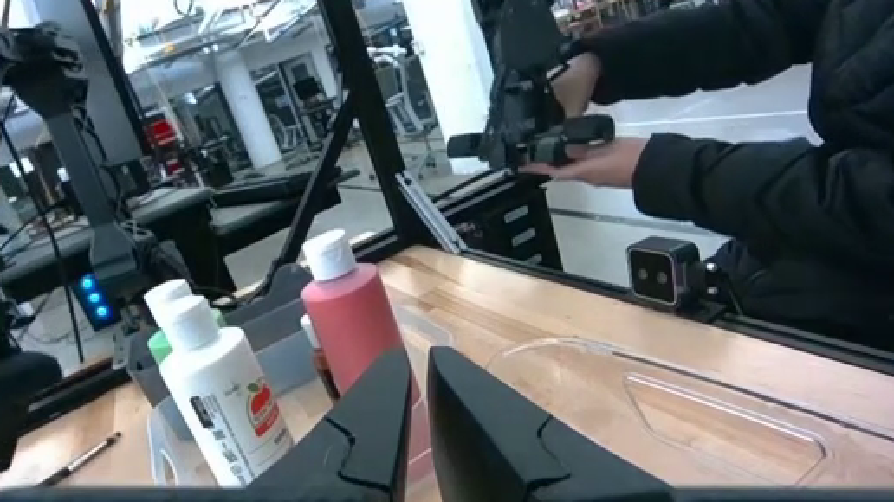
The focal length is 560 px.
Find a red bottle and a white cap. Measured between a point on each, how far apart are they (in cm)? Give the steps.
Red bottle: at (345, 298), depth: about 31.7 cm
White cap: at (330, 255), depth: about 32.6 cm
Difference across the image: about 2.6 cm
Depth difference = 32.6 - 31.7 = 0.9 cm
Straight-line distance = sqrt(difference across the image^2 + depth difference^2) = sqrt(2.6^2 + 0.9^2) = 2.8 cm
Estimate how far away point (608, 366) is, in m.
0.42
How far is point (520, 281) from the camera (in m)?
0.60
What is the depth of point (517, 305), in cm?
55.5
